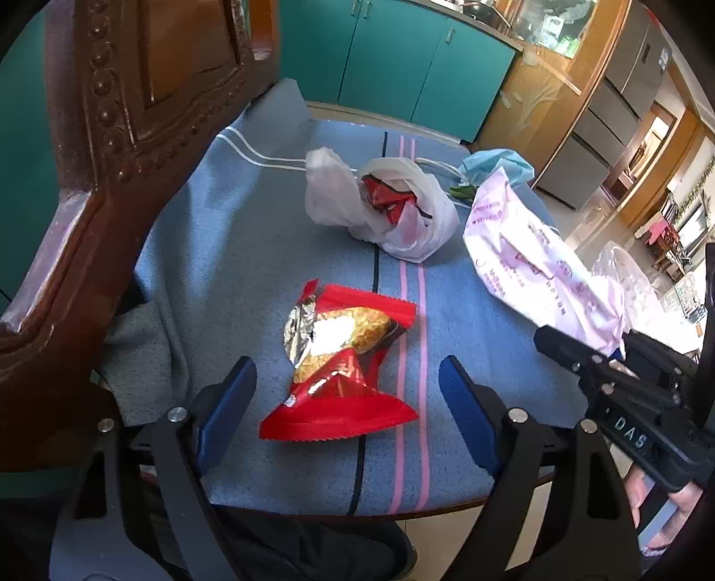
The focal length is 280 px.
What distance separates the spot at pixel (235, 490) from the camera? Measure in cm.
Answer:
It's 9.6 centimetres away.
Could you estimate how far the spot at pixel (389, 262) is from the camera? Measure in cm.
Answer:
Approximately 19.7 centimetres.
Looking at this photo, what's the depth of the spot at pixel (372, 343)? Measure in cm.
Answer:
Estimated at 13.2 centimetres.
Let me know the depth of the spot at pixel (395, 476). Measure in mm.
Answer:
Estimated at 111 millimetres.
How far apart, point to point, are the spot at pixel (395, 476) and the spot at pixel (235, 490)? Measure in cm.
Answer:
Estimated: 7.8 centimetres.
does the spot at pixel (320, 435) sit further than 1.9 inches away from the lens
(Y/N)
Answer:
Y
